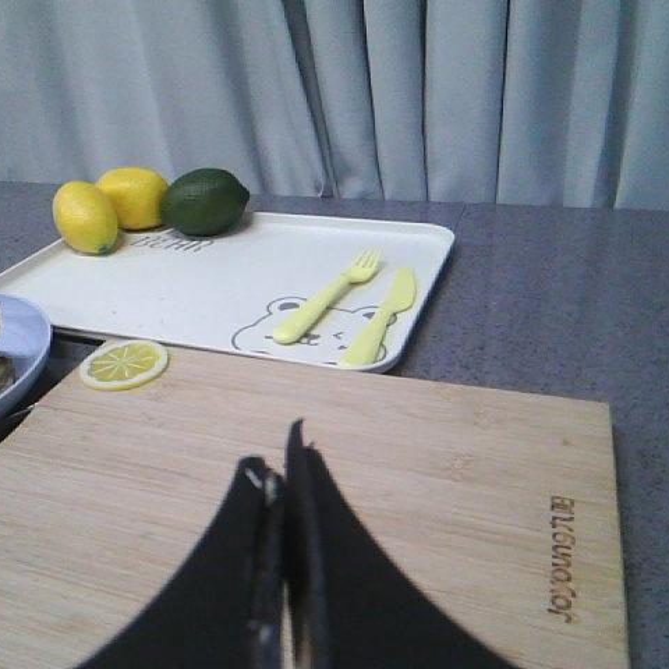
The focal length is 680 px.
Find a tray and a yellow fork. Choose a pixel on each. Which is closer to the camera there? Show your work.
Tray: at (215, 293), depth ≈ 57.7 cm
Yellow fork: at (290, 331), depth ≈ 49.8 cm
Depths: 49.8 < 57.7
Closer to the camera: yellow fork
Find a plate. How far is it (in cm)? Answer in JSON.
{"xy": [27, 331], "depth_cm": 51.4}
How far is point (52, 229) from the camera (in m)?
0.750
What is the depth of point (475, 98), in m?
0.676
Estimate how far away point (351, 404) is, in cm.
40.0
